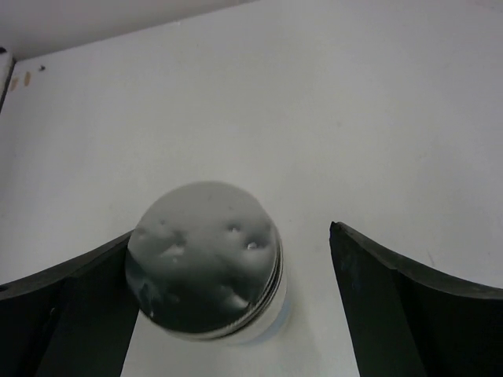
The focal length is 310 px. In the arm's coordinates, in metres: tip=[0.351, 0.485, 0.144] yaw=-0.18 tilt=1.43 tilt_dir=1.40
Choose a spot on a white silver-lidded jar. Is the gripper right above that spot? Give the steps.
White silver-lidded jar: pixel (207, 276)
Spot straight below the gripper: (242, 230)
Gap right in the picture ~ -0.006 m
Gap up in the picture ~ -0.033 m
Picture right, in the arm's axes = (cos(yaw), sin(yaw)) = (cos(-0.18), sin(-0.18)) = (0.984, -0.179)
Picture up, in the arm's axes = (-sin(yaw), cos(yaw)) = (0.179, 0.984)
Move = gap right * picture right + gap up * picture up = -0.006 * (0.984, -0.179) + (-0.033) * (0.179, 0.984) = (-0.012, -0.031) m
Goal = tip + move = (0.351, 0.485) + (-0.012, -0.031) = (0.339, 0.454) m
Distance to move = sqrt((-0.012)**2 + (-0.031)**2) = 0.033 m
Lined up (within 0.02 m)? 0.033 >= 0.02, so no
